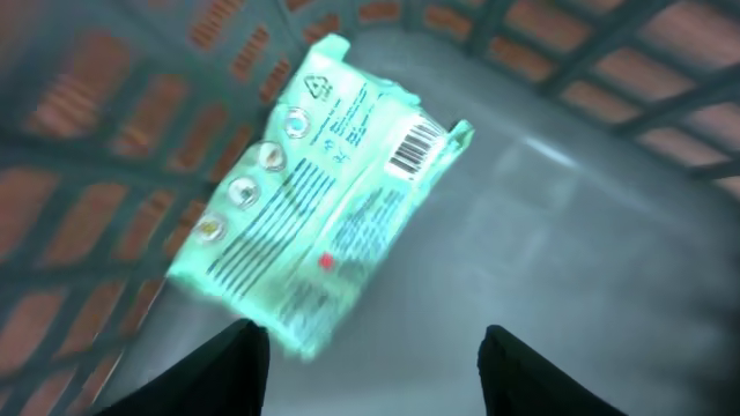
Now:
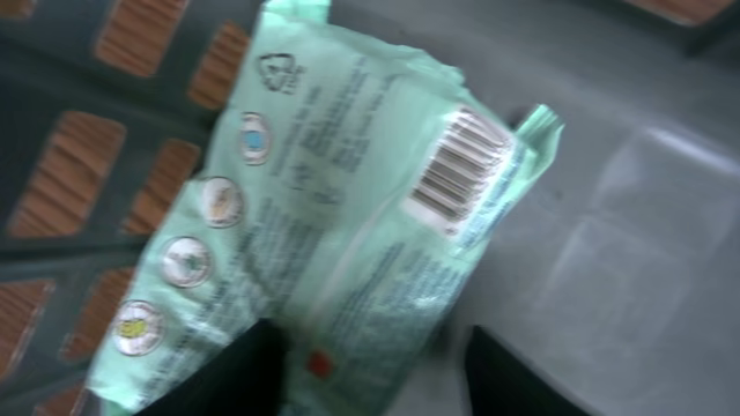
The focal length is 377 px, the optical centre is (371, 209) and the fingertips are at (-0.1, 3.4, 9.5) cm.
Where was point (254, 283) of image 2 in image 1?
[289, 205]
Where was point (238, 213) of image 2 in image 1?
[282, 164]
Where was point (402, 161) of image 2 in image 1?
[385, 141]
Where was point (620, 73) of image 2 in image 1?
[507, 104]
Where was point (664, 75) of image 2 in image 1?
[530, 108]
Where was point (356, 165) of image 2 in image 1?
[358, 142]
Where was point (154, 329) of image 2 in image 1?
[221, 230]
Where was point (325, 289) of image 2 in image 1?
[335, 212]
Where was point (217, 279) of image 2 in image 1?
[263, 202]
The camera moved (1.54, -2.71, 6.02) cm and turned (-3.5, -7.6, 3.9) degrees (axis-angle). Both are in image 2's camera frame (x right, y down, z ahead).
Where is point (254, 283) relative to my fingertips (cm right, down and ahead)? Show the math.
Same point in image 1: (289, 205)
Lens distortion: small
Without the rotation = (289, 205) rotated by (3.5, 7.6, -3.9) degrees = (339, 186)
Parallax in y = 186 - 283 = -97 px
Pixels from centre = 186 - 209 = -23 px
Depth = (focal length * move down - pixels from centre * move ahead) / parallax = (377 * (-2.71) - (-23) * 6.02) / (-97) = (-1021.67 - (-138.46)) / (-97) = -883.21 / (-97) = 9.1 cm
Right of the camera = (x - centre x) * depth / focal length = (254 - 371) * 9.1 / 377 = -2.8 cm
Down from the camera = (y - centre y) * depth / focal length = (283 - 209) * 9.1 / 377 = 1.8 cm
From the fingertips = (right, down, depth) - fingertips = (-2.8, 1.8, 9.1) - (-0.1, 3.4, 9.5) = (-2.7, -1.6, -0.4) cm
Would the fingertips close on that exact spot? maybe
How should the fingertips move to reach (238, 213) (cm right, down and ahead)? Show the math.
Same point in image 1: (282, 164)
Lens distortion: small
Without the rotation = (282, 164) rotated by (3.5, 7.6, -3.9) degrees = (329, 146)
Parallax in x = 329 - 238 = 91 px
Pixels from centre = 329 - 371 = -42 px
Depth = (focal length * move right - pixels from centre * move ahead) / parallax = (377 * 1.54 - (-42) * 6.02) / 91 = (580.58 - (-252.84)) / 91 = 833.42 / 91 = 9.2 cm
Right of the camera = (x - centre x) * depth / focal length = (238 - 371) * 9.2 / 377 = -3.2 cm
Down from the camera = (y - centre y) * depth / focal length = (213 - 209) * 9.2 / 377 = 0.1 cm
From the fingertips = (right, down, depth) - fingertips = (-3.2, 0.1, 9.2) - (-0.1, 3.4, 9.5) = (-3.1, -3.3, -0.3) cm
Would the fingertips close on that exact spot? no
